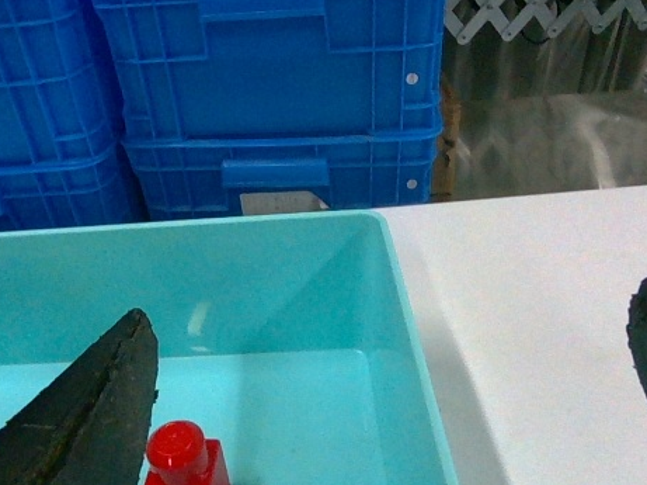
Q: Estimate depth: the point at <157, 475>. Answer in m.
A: About 0.264 m.
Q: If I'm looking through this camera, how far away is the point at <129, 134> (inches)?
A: Somewhere near 21.3 in.
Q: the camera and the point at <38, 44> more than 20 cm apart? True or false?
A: true
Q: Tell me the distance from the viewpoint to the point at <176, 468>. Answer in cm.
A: It's about 25.1 cm away.
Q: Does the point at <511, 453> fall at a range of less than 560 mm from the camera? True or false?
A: true
